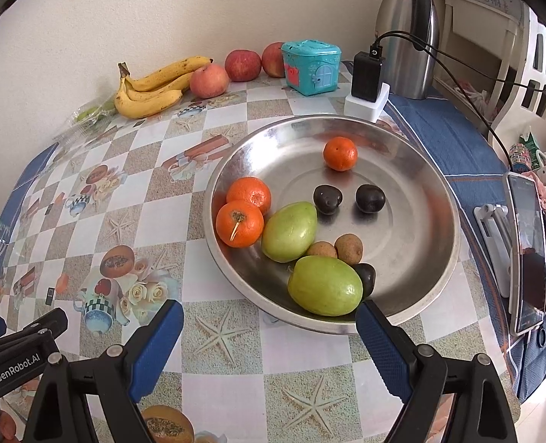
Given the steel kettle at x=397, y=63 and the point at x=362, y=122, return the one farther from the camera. the steel kettle at x=397, y=63
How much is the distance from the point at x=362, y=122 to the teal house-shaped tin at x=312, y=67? ~141 mm
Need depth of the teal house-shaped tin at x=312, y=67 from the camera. ~298 mm
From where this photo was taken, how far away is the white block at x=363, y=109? ~282 mm
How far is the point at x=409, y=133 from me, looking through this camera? ~279 mm
